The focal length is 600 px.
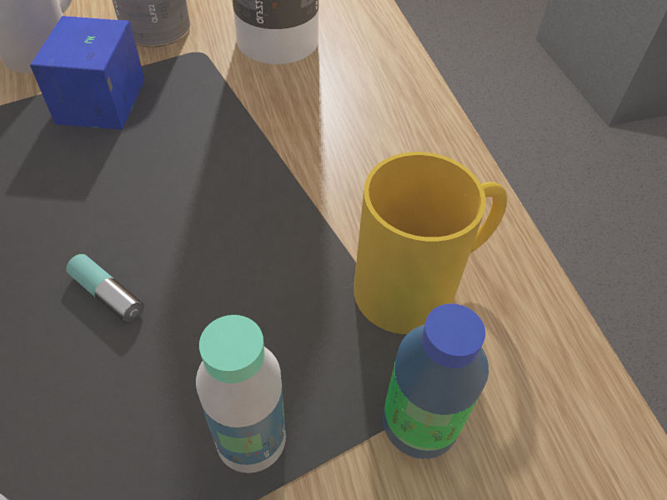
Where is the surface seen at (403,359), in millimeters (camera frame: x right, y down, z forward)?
(37, 59, 324)

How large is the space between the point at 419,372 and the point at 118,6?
498mm

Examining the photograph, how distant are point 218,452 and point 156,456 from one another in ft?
0.13

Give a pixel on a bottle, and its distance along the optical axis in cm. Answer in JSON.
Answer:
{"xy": [436, 382], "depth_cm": 30.9}

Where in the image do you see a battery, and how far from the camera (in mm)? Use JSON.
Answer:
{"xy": [105, 288], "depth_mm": 426}

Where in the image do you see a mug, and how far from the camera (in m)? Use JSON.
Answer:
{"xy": [410, 262], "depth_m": 0.365}

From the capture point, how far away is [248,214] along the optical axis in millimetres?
497

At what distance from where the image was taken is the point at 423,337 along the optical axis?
1.005ft

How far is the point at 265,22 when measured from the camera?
589 mm

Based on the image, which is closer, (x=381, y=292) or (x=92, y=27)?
(x=381, y=292)

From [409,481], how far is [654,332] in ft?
3.50

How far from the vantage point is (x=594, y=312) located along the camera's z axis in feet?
4.16

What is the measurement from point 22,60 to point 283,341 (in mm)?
403

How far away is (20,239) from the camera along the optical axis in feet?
1.55

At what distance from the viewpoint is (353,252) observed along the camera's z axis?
18.78 inches

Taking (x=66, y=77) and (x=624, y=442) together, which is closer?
(x=624, y=442)

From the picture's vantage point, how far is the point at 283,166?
532mm

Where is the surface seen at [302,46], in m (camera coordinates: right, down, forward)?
(-0.032, -0.209, 0.620)

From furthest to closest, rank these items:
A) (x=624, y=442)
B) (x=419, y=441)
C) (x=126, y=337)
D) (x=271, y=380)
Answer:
1. (x=126, y=337)
2. (x=624, y=442)
3. (x=419, y=441)
4. (x=271, y=380)

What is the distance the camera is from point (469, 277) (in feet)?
1.53
